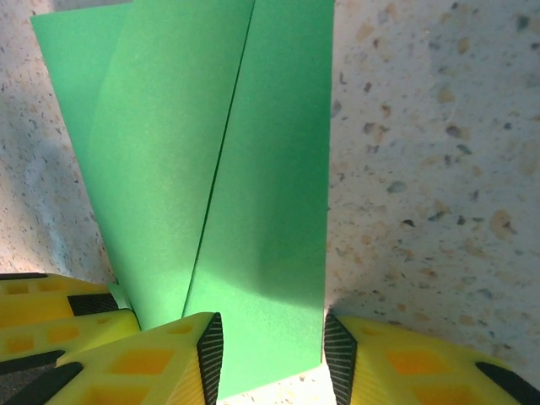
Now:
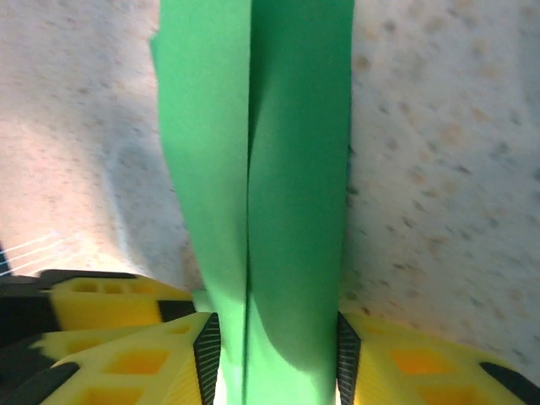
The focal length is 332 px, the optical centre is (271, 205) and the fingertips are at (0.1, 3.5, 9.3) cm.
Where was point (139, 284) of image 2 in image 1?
[51, 282]
